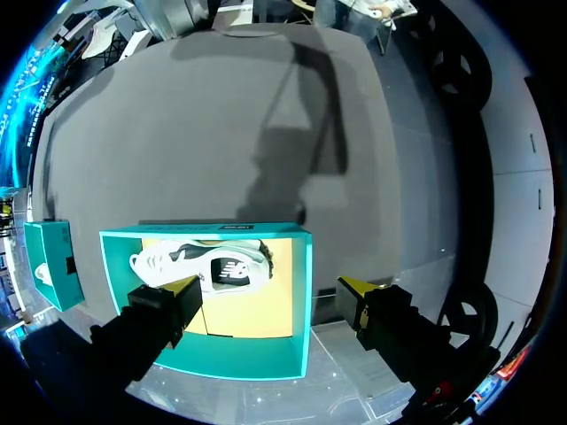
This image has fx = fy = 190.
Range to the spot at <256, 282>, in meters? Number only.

0.297

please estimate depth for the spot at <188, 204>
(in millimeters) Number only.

372

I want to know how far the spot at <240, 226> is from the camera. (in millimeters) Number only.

322

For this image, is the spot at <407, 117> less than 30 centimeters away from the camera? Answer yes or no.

no

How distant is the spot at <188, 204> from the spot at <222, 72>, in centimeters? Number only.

34.3

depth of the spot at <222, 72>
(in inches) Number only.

14.3

